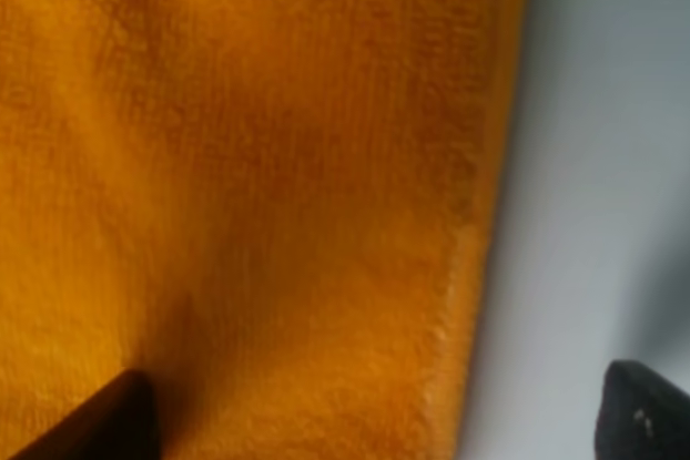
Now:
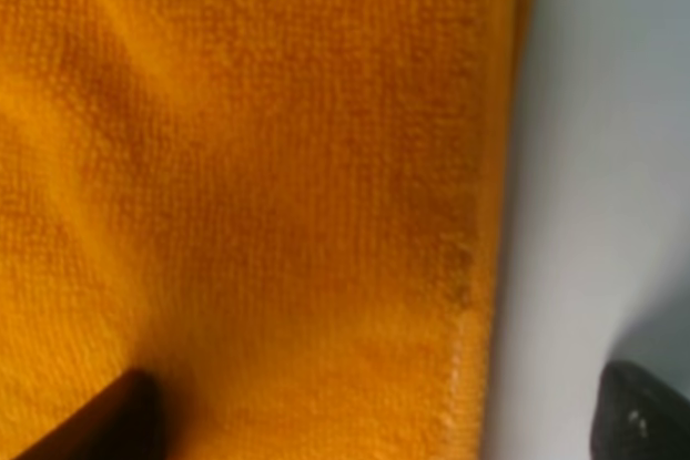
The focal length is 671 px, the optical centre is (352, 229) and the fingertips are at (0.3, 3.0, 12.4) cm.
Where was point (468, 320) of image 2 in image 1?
[468, 235]
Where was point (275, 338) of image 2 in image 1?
[283, 244]
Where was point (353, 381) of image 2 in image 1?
[353, 296]
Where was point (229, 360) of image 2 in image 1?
[234, 271]
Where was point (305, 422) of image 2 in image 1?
[305, 335]
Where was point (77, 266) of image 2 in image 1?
[78, 164]
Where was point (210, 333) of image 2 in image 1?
[215, 238]
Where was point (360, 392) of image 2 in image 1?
[359, 306]
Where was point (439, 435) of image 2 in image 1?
[432, 347]
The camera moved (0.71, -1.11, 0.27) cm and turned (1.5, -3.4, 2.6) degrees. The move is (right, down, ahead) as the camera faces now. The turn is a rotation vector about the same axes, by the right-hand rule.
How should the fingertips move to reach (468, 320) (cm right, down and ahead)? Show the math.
In image 1: (468, 235)
Lens distortion: small
Without the rotation = (468, 235) rotated by (-1.5, 3.4, -2.6) degrees = (510, 247)
Shift in y = 247 − 320 = -73 px
Pixels from centre = 247 − 229 = 18 px
Depth = (focal length × move down − pixels from centre × move ahead) ÷ shift = (671 × (-1.11) − 18 × 0.27) ÷ (-73) = (-744.81 − 4.86) ÷ (-73) = -749.67 ÷ (-73) = 10.3 cm
Right of the camera = (x − centre x) × depth ÷ focal length = (468 − 352) × 10.3 ÷ 671 = 1.8 cm
Down from the camera = (y − centre y) × depth ÷ focal length = (320 − 229) × 10.3 ÷ 671 = 1.4 cm
From the fingertips = (right, down, depth) − fingertips = (1.8, 1.4, 10.3) − (0.3, 3.0, 12.4) = (1.5, -1.6, -2.1) cm
Between the fingers? no
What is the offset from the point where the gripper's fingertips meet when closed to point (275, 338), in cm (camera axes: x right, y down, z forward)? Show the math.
In image 1: (283, 244)
Lens distortion: small
Without the rotation = (283, 244) rotated by (-1.5, 3.4, -2.6) degrees = (324, 264)
Shift in y = 264 − 338 = -74 px
Pixels from centre = 264 − 229 = 35 px
Depth = (focal length × move down − pixels from centre × move ahead) ÷ shift = (671 × (-1.11) − 35 × 0.27) ÷ (-74) = (-744.81 − 9.45) ÷ (-74) = -754.26 ÷ (-74) = 10.2 cm
Right of the camera = (x − centre x) × depth ÷ focal length = (275 − 352) × 10.2 ÷ 671 = -1.2 cm
Down from the camera = (y − centre y) × depth ÷ focal length = (338 − 229) × 10.2 ÷ 671 = 1.7 cm
From the fingertips = (right, down, depth) − fingertips = (-1.2, 1.7, 10.2) − (0.3, 3.0, 12.4) = (-1.5, -1.3, -2.2) cm
Between the fingers? no
